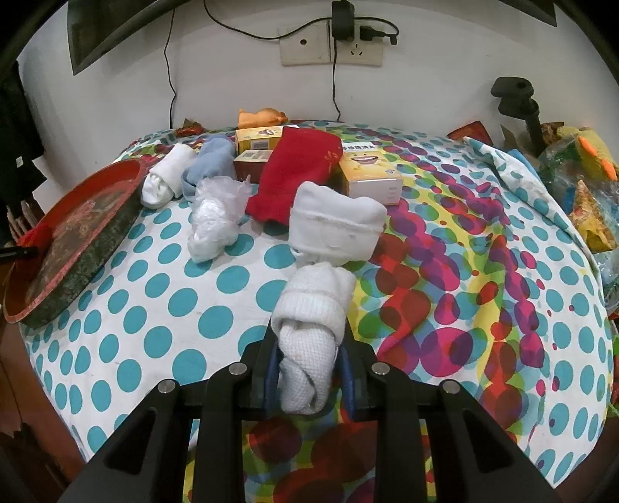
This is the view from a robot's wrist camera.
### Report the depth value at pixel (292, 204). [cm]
Pixel (292, 204) sits about 16.9 centimeters away.

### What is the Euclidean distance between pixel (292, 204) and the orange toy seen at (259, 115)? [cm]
Roughly 24.7 centimeters.

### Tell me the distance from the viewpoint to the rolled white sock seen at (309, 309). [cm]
Somewhere near 8.8 centimeters.

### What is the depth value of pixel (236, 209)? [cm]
16.5 centimeters from the camera.

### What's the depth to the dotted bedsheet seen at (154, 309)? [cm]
That's 14.6 centimeters.

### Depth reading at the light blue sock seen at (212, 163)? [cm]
It's roughly 20.1 centimeters from the lens.

